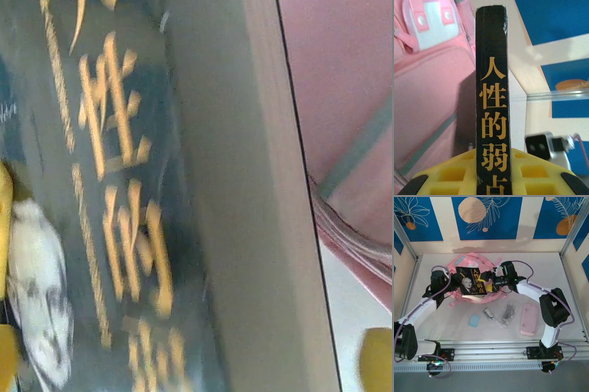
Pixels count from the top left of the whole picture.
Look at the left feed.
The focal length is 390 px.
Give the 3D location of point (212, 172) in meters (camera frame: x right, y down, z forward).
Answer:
(0.003, -0.004, 0.073)

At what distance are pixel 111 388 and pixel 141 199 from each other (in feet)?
0.208

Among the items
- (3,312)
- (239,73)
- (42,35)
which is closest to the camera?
(239,73)

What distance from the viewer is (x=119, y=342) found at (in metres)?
0.102

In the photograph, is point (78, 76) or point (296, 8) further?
point (296, 8)

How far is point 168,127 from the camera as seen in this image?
3.00 inches

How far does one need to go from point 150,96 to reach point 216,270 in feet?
0.122

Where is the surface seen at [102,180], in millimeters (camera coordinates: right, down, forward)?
(-23, -4, 96)

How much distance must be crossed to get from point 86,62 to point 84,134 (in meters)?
0.018

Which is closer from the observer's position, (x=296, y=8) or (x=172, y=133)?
(x=172, y=133)

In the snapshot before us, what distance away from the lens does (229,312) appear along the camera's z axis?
0.074 metres

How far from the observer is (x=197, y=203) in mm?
73

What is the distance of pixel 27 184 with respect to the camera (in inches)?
5.38

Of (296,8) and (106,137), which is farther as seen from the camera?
(296,8)

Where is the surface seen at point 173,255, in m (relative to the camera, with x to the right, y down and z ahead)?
(-0.005, 0.012, 0.080)

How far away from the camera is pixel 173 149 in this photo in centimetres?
7.6

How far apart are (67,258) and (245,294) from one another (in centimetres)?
6.7

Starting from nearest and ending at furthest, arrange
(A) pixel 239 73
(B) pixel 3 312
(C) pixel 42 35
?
(A) pixel 239 73
(C) pixel 42 35
(B) pixel 3 312

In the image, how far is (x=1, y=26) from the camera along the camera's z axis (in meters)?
0.131

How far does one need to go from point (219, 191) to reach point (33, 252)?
0.316 ft

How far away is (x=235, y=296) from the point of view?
74 millimetres

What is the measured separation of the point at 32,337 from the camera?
0.510ft

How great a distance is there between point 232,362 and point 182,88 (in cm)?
5.3
